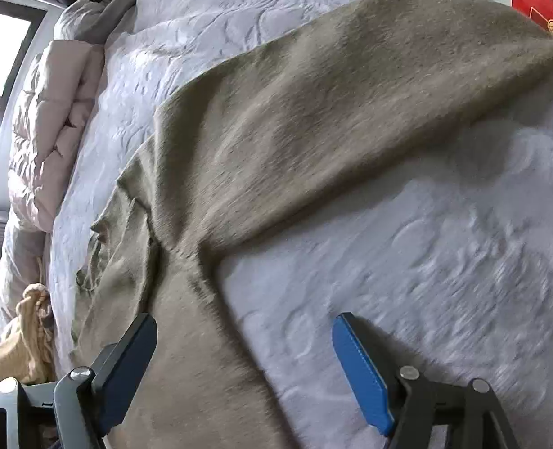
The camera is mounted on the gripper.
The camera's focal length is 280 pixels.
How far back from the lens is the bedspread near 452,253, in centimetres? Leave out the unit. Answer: 10.4
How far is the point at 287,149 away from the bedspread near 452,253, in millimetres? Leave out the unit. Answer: 107
